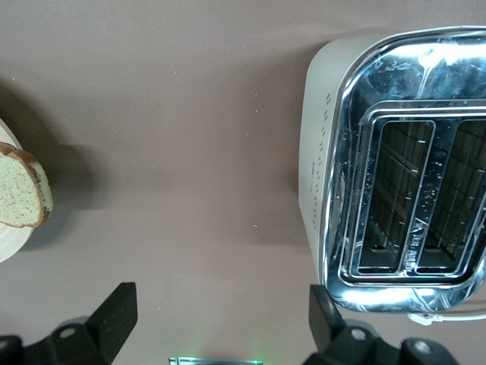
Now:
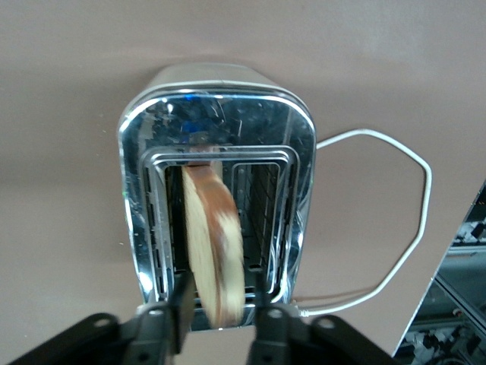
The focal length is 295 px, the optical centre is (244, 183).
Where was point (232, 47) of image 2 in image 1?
[397, 17]
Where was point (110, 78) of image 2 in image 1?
[270, 57]
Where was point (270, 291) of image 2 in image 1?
[461, 274]
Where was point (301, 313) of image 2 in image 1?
[433, 319]
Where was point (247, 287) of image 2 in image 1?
[432, 267]
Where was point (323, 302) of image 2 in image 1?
[460, 308]
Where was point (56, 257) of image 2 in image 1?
[195, 235]
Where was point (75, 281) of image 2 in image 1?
[208, 261]
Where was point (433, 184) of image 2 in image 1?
out of view
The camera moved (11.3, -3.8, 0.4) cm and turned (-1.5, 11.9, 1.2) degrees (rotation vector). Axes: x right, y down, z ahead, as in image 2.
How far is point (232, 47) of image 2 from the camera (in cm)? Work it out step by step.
Same point in image 1: (397, 17)
Lens distortion: small
Corrected for the turn = (397, 17) rotated by (1.5, -11.9, -1.2) degrees = (324, 18)
Parallax in x = 324 - 232 = 92 px
Pixels from centre = 324 - 244 = 80 px
Depth = (focal length * move right - pixels from centre * move ahead) / parallax = (295 * 11.3 - 80 * 0.4) / 92 = (3333.5 - 32) / 92 = 3301.5 / 92 = 35.9 cm
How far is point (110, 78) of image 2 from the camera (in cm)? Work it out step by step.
Same point in image 1: (270, 57)
Lens distortion: small
Corrected for the turn = (270, 57) rotated by (1.5, -11.9, -1.2) degrees = (206, 47)
Parallax in x = 206 - 110 = 96 px
Pixels from centre = 206 - 244 = -38 px
Depth = (focal length * move right - pixels from centre * move ahead) / parallax = (295 * 11.3 - (-38) * 0.4) / 96 = (3333.5 - (-15.2)) / 96 = 3348.7 / 96 = 34.9 cm
